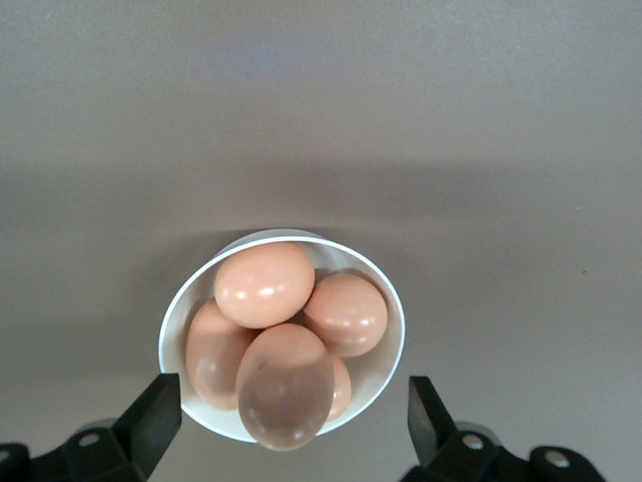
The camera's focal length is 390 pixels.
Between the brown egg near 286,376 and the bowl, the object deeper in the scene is the bowl.
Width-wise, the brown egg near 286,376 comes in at forty-one millimetres.
